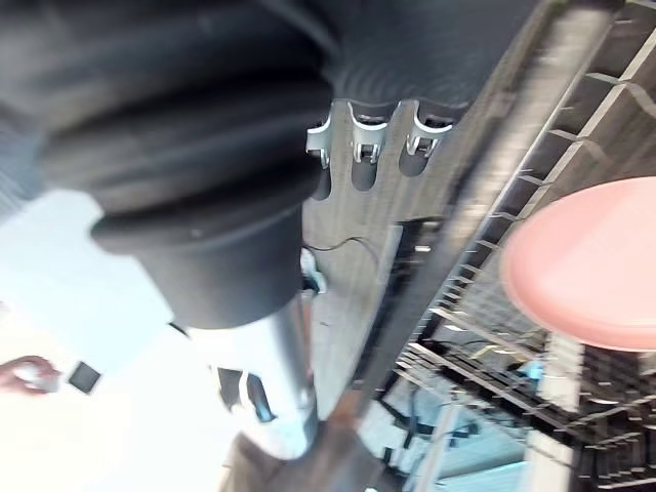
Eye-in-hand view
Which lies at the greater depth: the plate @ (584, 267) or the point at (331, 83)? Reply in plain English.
The plate @ (584, 267) sits farther back.
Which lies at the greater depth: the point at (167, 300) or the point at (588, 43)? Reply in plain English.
The point at (588, 43) sits farther back.
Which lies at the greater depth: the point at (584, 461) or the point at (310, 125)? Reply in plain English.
The point at (584, 461) sits farther back.
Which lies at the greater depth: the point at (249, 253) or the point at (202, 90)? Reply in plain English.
The point at (249, 253) sits farther back.
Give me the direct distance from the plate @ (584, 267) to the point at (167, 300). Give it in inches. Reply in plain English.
Straight line: 14.2 inches.
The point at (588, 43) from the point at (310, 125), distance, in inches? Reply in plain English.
I'd say 9.3 inches.
